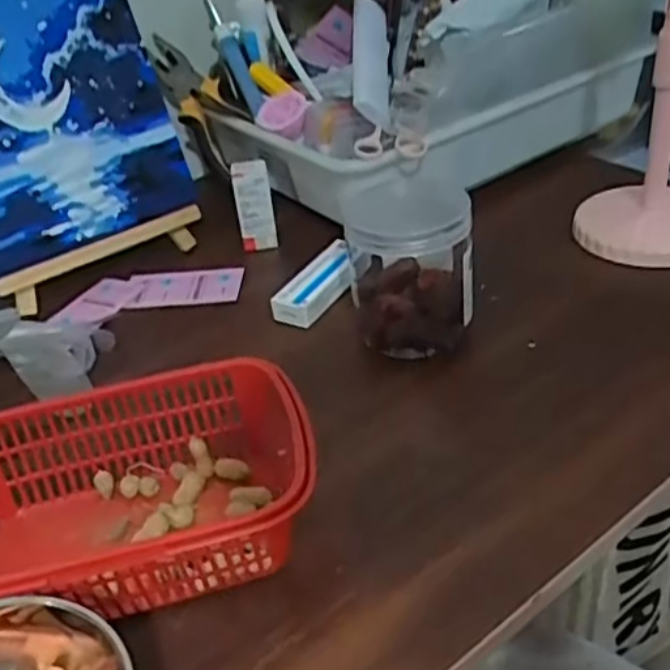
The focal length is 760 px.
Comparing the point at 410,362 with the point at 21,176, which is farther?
the point at 21,176

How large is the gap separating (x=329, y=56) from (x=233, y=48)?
0.299 feet

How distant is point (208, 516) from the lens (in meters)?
0.431

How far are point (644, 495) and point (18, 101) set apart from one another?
511 millimetres

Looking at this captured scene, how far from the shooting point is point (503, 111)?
647 millimetres

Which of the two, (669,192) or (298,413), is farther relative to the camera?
(669,192)

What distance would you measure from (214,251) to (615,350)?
1.154ft

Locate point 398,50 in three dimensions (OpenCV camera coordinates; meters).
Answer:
(0.056, -0.246, 0.668)

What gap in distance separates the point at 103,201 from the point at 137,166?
0.041m

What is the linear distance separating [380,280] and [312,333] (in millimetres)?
66

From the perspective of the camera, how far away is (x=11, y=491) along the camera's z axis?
448mm

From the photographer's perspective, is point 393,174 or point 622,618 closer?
point 393,174

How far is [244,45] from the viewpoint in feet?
2.281

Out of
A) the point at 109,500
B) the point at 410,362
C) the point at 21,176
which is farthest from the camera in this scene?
the point at 21,176

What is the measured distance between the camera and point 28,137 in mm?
589

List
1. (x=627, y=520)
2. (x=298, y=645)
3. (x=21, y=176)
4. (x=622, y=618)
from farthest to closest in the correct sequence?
(x=622, y=618)
(x=21, y=176)
(x=627, y=520)
(x=298, y=645)

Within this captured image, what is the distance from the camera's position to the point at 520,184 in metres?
0.749

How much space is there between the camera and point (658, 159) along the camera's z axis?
625 mm

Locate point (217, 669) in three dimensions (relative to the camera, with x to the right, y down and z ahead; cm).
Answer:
(-5.6, 16.0, 36.1)

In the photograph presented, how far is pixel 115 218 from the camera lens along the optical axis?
631mm

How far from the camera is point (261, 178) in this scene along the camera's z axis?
642 mm

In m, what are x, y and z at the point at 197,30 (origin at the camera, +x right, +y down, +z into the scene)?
(-0.129, -0.288, 0.739)

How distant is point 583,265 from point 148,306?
0.352 metres
